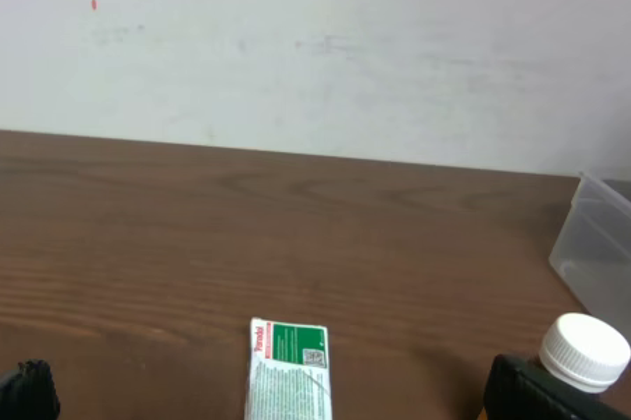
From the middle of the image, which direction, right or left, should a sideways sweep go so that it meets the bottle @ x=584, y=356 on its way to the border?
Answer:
Right.
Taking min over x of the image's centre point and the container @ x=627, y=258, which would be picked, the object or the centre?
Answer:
The centre.
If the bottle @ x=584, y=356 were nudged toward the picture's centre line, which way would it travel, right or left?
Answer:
Left.
